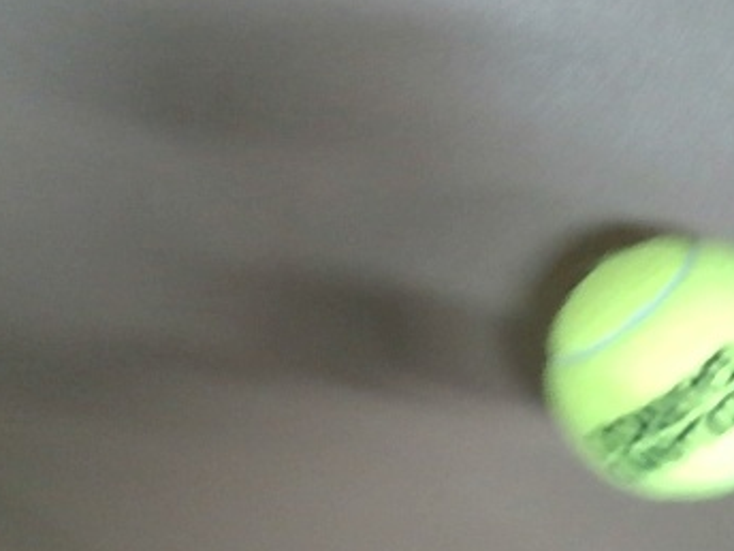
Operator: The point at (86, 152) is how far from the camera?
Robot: 9.7 inches
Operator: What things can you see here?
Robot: A tennis ball on a grey surface.
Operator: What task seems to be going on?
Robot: Possibly reaching for a ball, though no gripper is visible.
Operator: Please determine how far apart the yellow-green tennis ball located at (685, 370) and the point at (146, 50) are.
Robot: 6.7 inches
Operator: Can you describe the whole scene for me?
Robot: A bright yellow-green tennis ball with dark printed markings and a pale curved seam sits at the right edge, partly cut off. The rest of the view is a plain grey surface with soft, blurry shadows stretching to the left. The picture is somewhat blurry.
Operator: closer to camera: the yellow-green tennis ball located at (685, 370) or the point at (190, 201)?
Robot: the yellow-green tennis ball located at (685, 370)
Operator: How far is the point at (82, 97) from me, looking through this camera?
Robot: 9.6 inches
